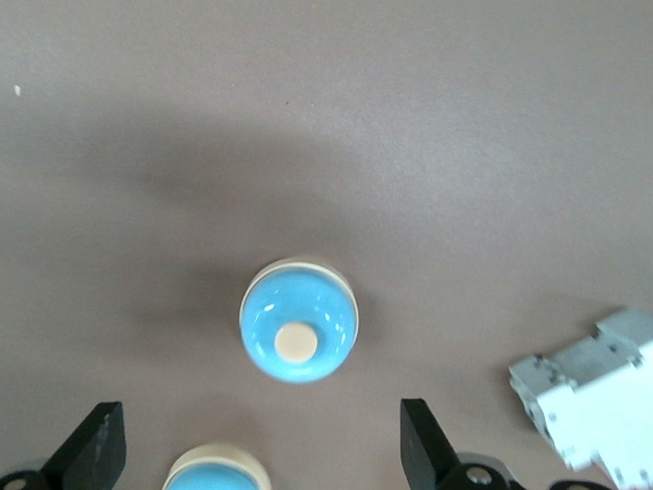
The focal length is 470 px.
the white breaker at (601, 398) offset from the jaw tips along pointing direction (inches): 1.9
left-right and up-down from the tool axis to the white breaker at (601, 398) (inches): right 6.1 / down 0.8
